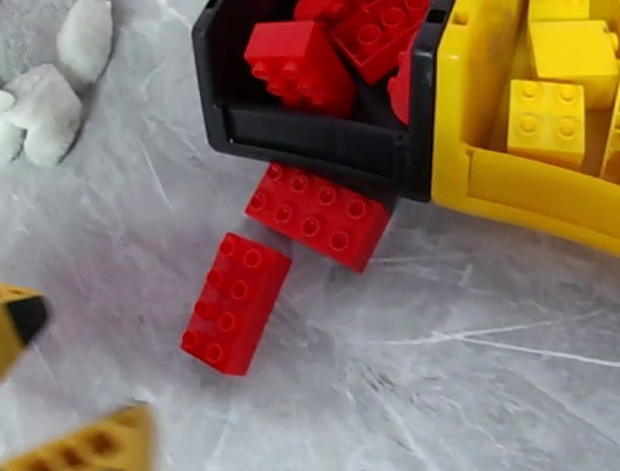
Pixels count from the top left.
Question: distance from pixel x=500, y=398 to pixel x=225, y=404?
1: 7.5 inches
2: 2.7 inches
3: 5.3 inches
4: 3.8 inches
Answer: 3

Question: distance from pixel x=483, y=102 to pixel x=365, y=53?
1: 13.5 inches
2: 5.2 inches
3: 8.4 inches
4: 3.2 inches
Answer: 4

Question: distance from pixel x=554, y=124 to pixel x=505, y=398?
1: 1.0 inches
2: 0.5 inches
3: 2.2 inches
4: 4.6 inches
Answer: 4

Question: Going by depth from the camera, is pixel x=225, y=404 the nearer one relative to pixel x=500, y=398?
1: No
2: Yes
Answer: 1

Question: Is the camera closer to pixel x=365, y=53 than to pixel x=483, y=102?
1: No
2: Yes
Answer: 1

Question: depth from camera for pixel x=263, y=44
1: 8.7 inches
2: 17.9 inches
Answer: 1

Question: Estimate depth: pixel x=505, y=398.
1: 8.0 inches
2: 4.4 inches
Answer: 1

Question: What's the depth of pixel x=554, y=124 in this frame?
1: 13.4 inches
2: 24.8 inches
3: 7.3 inches
Answer: 3

